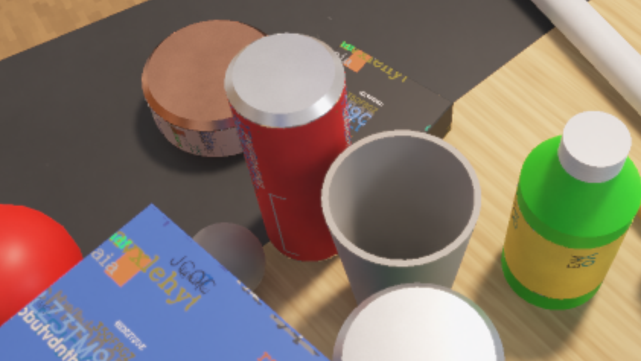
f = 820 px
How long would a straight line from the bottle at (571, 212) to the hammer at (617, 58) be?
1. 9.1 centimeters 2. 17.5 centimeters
2
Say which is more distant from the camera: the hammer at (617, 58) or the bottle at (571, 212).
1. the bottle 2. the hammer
2
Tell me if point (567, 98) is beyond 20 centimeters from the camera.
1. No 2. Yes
2
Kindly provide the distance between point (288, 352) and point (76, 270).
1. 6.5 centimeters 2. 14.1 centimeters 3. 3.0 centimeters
1
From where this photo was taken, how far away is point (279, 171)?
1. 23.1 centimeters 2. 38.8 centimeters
2
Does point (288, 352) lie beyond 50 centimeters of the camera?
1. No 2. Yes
1
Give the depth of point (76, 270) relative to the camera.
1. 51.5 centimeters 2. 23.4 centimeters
2
